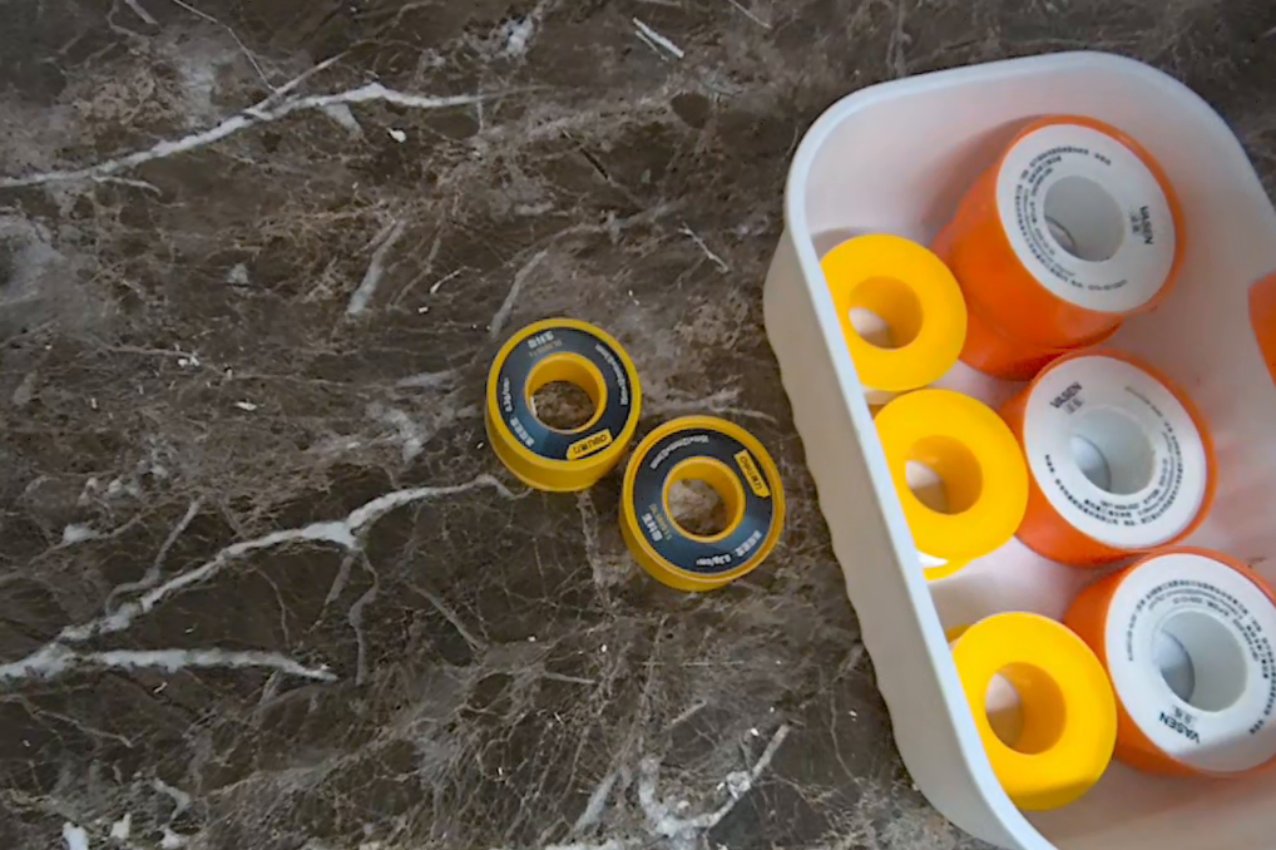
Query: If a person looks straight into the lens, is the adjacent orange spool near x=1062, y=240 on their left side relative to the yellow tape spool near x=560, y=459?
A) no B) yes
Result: B) yes
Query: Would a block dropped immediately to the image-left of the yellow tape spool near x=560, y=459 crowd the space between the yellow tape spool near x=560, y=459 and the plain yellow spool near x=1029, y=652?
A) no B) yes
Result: A) no
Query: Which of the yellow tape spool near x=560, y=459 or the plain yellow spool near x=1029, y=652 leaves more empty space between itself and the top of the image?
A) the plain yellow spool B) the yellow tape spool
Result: A) the plain yellow spool
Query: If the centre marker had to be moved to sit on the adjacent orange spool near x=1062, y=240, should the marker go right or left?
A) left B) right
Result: B) right
